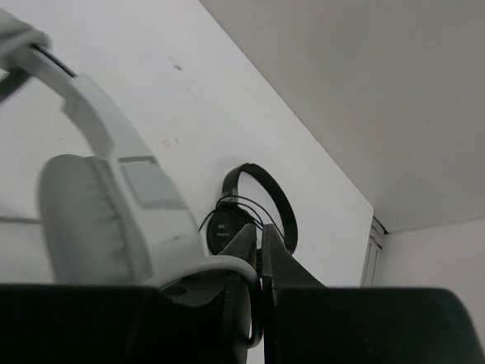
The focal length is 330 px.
After a quarter turn to the right, which edge would the grey headphones seen at (116, 216) be closer to, the bottom or top?
top

Should the photographer's focus distance for the grey headphones seen at (116, 216) be set nearer or farther compared with that for the black headset seen at (228, 216)?
nearer

